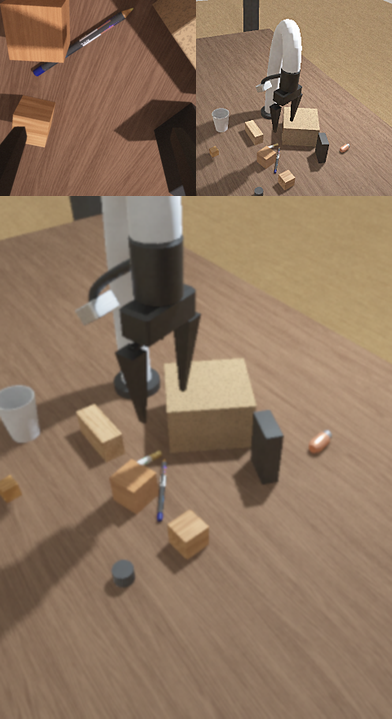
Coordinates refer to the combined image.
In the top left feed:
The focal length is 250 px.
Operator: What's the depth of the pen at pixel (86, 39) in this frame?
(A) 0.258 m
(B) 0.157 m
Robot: (A) 0.258 m
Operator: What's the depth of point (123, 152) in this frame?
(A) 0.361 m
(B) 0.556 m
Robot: (A) 0.361 m
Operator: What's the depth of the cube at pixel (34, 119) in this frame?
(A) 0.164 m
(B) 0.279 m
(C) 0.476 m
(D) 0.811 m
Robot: (B) 0.279 m
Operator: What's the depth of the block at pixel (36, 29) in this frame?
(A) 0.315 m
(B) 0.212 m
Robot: (B) 0.212 m
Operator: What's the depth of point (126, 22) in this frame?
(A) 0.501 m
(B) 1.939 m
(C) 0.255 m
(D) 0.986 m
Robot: (C) 0.255 m
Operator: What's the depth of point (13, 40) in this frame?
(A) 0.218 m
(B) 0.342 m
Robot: (A) 0.218 m
